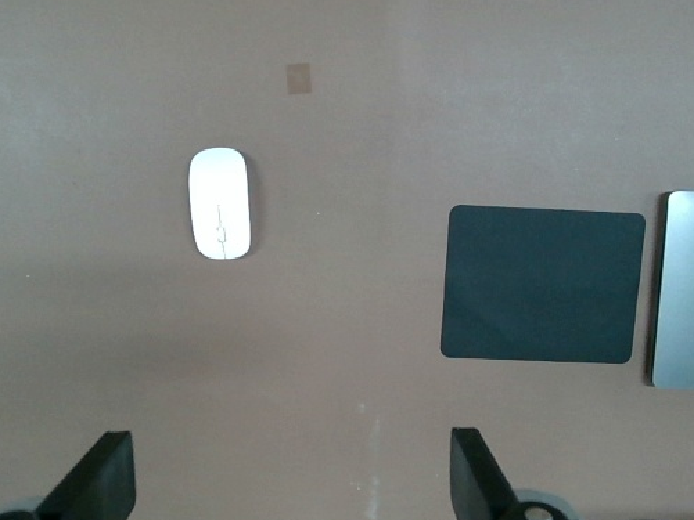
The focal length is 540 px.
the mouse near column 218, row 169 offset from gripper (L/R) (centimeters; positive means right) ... -10.1
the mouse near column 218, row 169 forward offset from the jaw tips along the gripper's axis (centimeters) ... 38.6
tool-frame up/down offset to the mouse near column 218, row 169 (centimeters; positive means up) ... 9.7
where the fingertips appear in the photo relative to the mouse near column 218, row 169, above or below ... below
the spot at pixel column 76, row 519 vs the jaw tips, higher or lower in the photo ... lower
